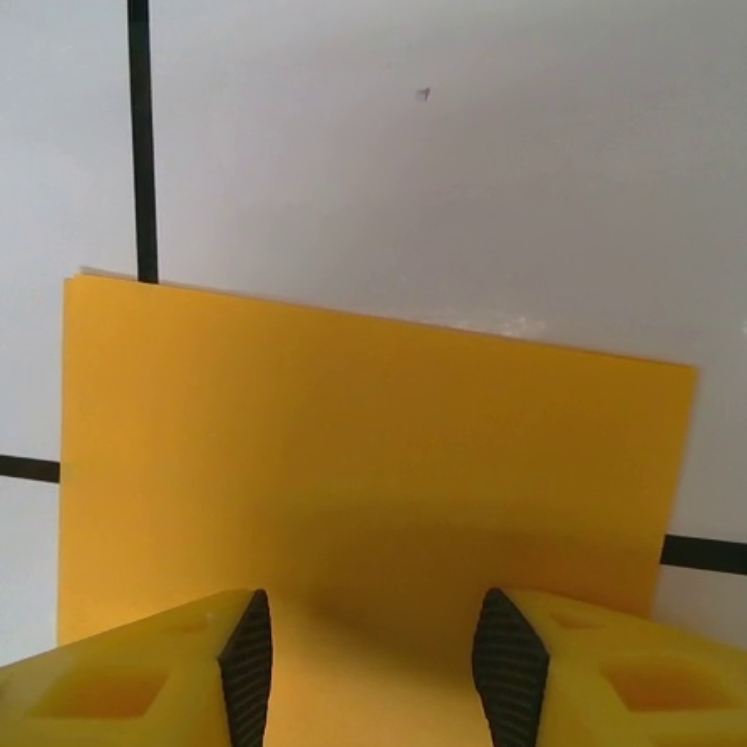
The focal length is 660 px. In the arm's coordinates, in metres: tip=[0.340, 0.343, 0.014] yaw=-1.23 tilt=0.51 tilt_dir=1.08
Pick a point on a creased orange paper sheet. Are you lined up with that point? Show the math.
Creased orange paper sheet: at (370, 469)
Spot straight below the gripper: (390, 611)
Offset right in the image ≈ -0.002 m
Offset up in the image ≈ 0.022 m
Image right, in the arm's axes = (cos(yaw), sin(yaw)) = (cos(-1.23), sin(-1.23)) = (0.334, -0.942)
Image up, in the arm's axes = (-sin(yaw), cos(yaw)) = (0.942, 0.334)
Move = offset right × image right + offset up × image up = -0.002 × (0.334, -0.942) + 0.022 × (0.942, 0.334) = (0.020, 0.009) m
Goal = tip + move = (0.340, 0.343) + (0.020, 0.009) = (0.360, 0.352) m
Distance to move = √(0.020² + 0.009²) = 0.022 m
Lined up (within 0.02 m)? 0.022 ≥ 0.02, so no
